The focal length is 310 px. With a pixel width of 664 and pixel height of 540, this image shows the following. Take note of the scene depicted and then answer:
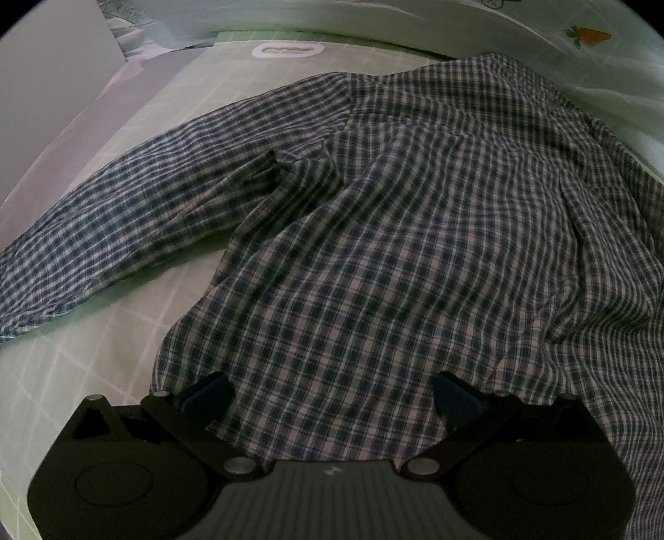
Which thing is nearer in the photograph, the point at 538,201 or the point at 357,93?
the point at 538,201

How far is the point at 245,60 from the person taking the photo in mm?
300

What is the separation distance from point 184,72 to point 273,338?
16.09 inches

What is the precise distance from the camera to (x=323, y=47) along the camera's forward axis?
307mm

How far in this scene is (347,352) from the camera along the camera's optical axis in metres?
0.145

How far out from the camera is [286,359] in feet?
0.473

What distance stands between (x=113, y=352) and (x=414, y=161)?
0.229 metres

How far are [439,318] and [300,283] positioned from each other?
0.240 ft

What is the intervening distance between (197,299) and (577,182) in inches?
12.71

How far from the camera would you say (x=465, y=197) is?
0.192 meters

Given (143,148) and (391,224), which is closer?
(391,224)

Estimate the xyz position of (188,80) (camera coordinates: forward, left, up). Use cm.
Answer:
(28.8, 19.3, 28.5)

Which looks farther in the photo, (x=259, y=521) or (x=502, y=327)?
(x=502, y=327)

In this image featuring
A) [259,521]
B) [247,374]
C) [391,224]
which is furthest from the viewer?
[391,224]

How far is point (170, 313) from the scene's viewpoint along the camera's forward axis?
0.165 metres

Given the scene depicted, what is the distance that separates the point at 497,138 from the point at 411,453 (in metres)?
0.263

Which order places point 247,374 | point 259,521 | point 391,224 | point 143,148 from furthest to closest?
point 143,148, point 391,224, point 247,374, point 259,521

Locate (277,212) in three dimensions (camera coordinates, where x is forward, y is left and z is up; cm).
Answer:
(16.7, 3.4, 5.1)

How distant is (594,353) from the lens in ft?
0.487

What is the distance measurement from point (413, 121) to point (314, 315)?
0.190 metres

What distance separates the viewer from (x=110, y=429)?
0.208ft

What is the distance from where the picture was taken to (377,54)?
11.97 inches

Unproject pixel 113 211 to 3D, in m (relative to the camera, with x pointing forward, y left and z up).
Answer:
(0.181, 0.169, 0.069)
